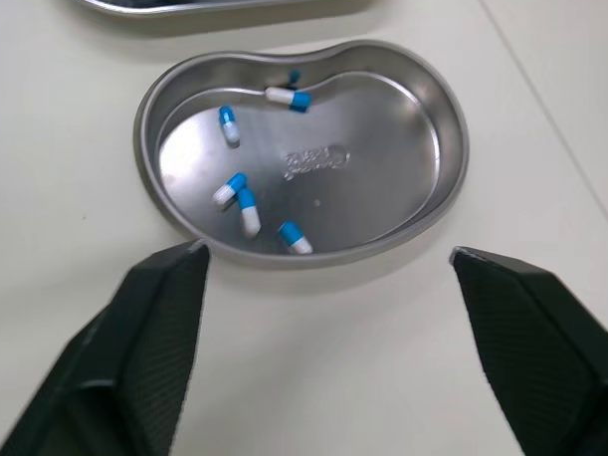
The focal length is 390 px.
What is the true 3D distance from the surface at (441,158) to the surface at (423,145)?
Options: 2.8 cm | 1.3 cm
1.3 cm
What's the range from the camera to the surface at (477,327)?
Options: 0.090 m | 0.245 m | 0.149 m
0.090 m
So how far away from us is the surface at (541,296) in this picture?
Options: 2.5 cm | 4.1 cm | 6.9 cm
6.9 cm
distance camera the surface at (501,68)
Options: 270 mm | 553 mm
270 mm
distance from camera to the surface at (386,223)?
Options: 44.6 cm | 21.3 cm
21.3 cm
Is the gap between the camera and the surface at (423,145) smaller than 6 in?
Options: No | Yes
No
